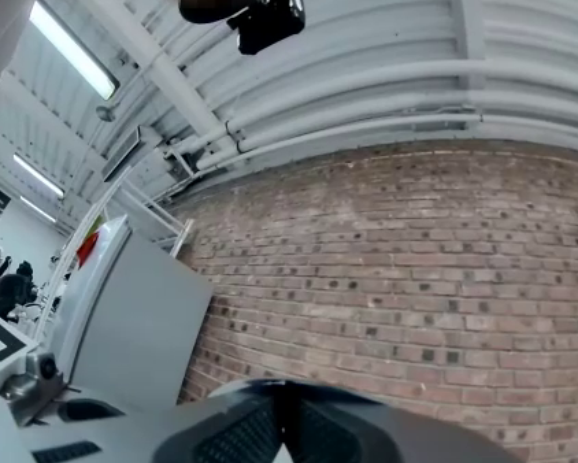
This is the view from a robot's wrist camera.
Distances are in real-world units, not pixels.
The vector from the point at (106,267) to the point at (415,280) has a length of 43.0 inches.
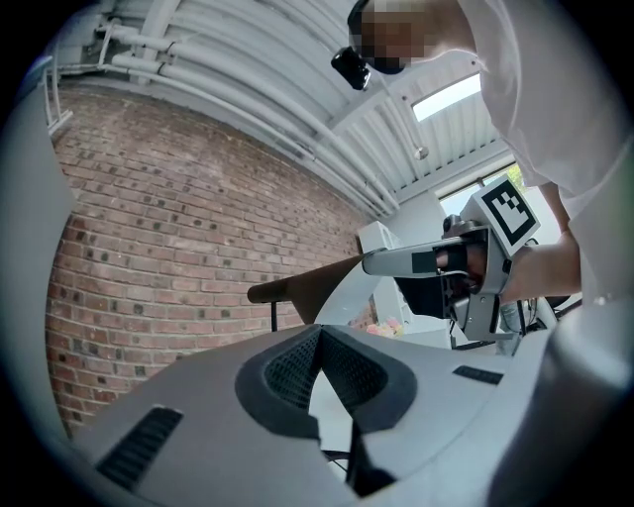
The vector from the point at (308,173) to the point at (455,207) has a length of 109.6 inches.
